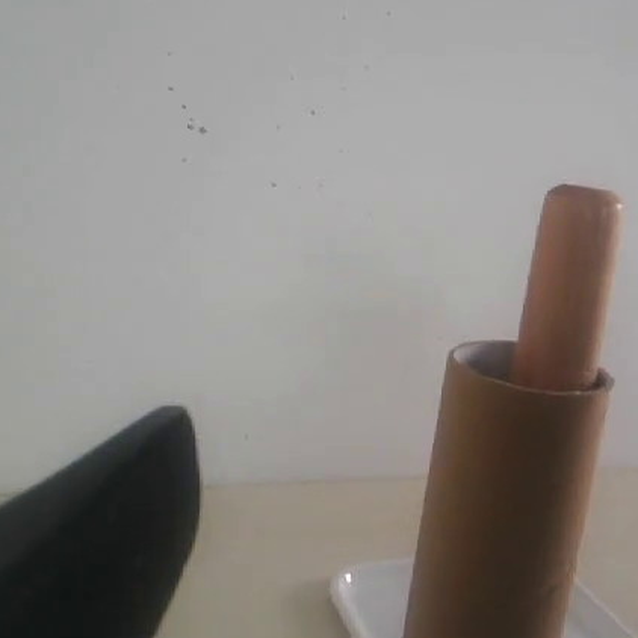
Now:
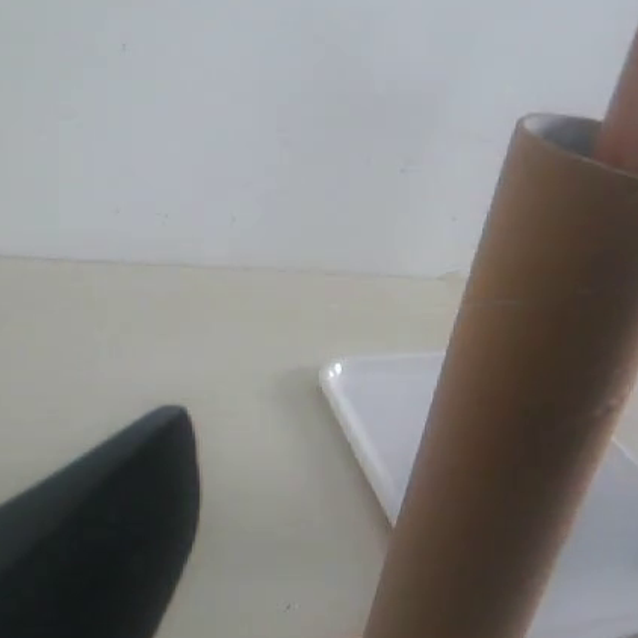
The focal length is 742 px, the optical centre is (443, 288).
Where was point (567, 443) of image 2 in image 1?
[523, 622]
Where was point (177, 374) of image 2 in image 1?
[191, 595]
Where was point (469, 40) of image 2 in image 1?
[451, 255]
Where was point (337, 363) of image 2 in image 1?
[348, 571]
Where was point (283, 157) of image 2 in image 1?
[290, 373]
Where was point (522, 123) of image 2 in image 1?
[452, 354]
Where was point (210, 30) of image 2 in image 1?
[223, 271]
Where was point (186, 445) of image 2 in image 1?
on the gripper
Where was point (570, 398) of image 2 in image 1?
[518, 579]
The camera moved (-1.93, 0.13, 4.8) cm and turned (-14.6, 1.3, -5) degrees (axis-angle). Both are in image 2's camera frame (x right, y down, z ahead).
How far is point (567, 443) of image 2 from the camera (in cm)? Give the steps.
In image 1: (523, 622)
Lens distortion: small
Corrected for the turn = (523, 622) rotated by (14.6, -1.3, 5) degrees = (481, 418)
Shift in x = 481 - 567 = -86 px
Pixels from centre = 481 - 443 = 38 px
Depth = (focal length * move right - pixels from centre * move ahead) / shift = (742 * (-1.93) - 38 * 4.8) / (-86) = (-1432.06 - 182.4) / (-86) = -1614.46 / (-86) = 18.8 cm
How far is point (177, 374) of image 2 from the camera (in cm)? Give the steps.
In image 1: (191, 595)
Lens distortion: small
Corrected for the turn = (191, 595) rotated by (14.6, -1.3, 5) degrees = (172, 370)
Shift in x = 172 - 177 = -5 px, too small to triangulate
Depth: about 51.4 cm
